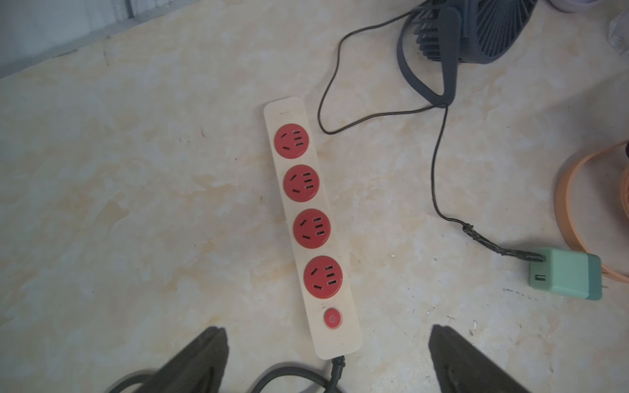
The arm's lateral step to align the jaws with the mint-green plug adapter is twenty-three centimetres right.
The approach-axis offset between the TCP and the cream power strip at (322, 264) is ten centimetres.
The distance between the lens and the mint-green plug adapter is twenty-one centimetres.
